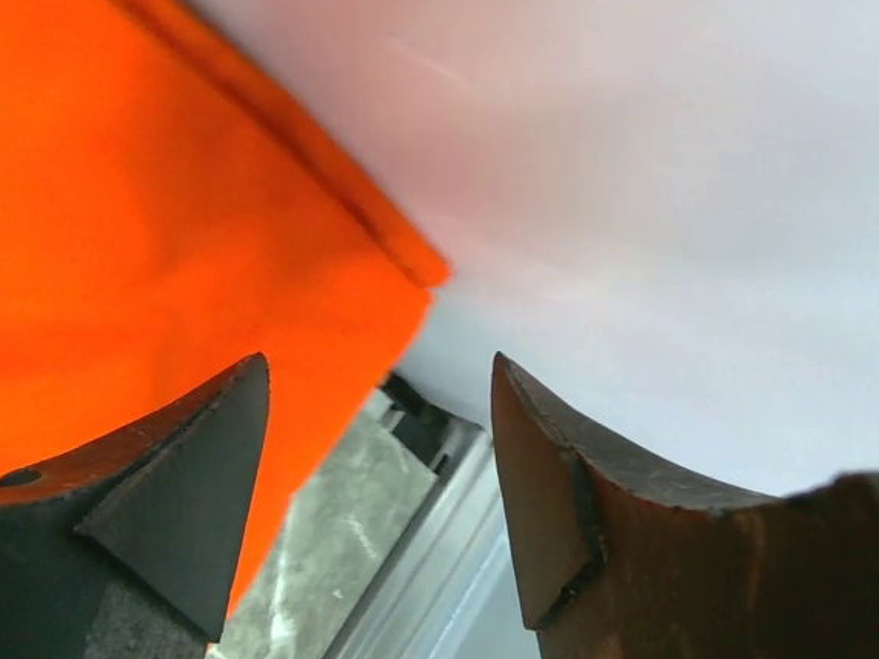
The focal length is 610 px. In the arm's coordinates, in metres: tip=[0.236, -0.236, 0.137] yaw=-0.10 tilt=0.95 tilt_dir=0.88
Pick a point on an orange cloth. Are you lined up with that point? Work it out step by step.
Orange cloth: at (125, 216)
Spot straight below the gripper: (263, 333)
Error right in the image ≈ -0.043 m
Error up in the image ≈ 0.038 m
Image right, in the arm's axes = (cos(yaw), sin(yaw)) = (cos(-0.10), sin(-0.10)) = (0.995, -0.100)
Image up, in the arm's axes = (-sin(yaw), cos(yaw)) = (0.100, 0.995)
Move = error right × image right + error up × image up = -0.043 × (0.995, -0.100) + 0.038 × (0.100, 0.995) = (-0.039, 0.042) m
Goal = tip + move = (0.236, -0.236) + (-0.039, 0.042) = (0.197, -0.194) m
Distance to move = √((-0.039)² + 0.042²) = 0.057 m
Lined up (within 0.02 m)? 0.057 ≥ 0.02, so no
